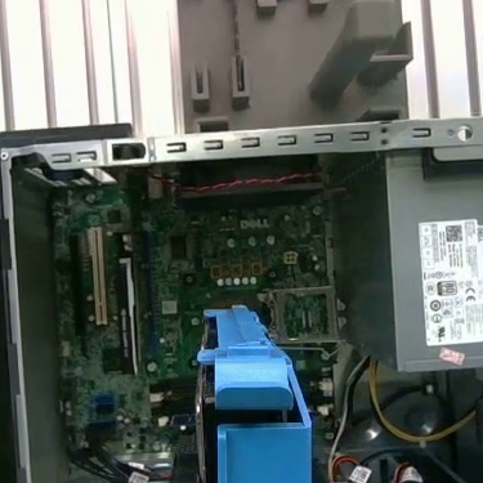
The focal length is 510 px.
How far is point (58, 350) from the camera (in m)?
0.46
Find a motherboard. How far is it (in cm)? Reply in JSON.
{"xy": [121, 302], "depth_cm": 39.1}
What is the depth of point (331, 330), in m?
0.44
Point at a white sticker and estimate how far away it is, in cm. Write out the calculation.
Position in the image: (454, 245)
Opposite edges: (452, 221), (459, 343)
Size in the image = sqrt((459 - 452)**2 + (343 - 221)**2) = 122 px
Actual size ~ 7.7 cm
Distance = focal length * actual size / size in the image = 510 * 7.7 / 122 = 32.2 cm
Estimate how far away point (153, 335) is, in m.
0.46
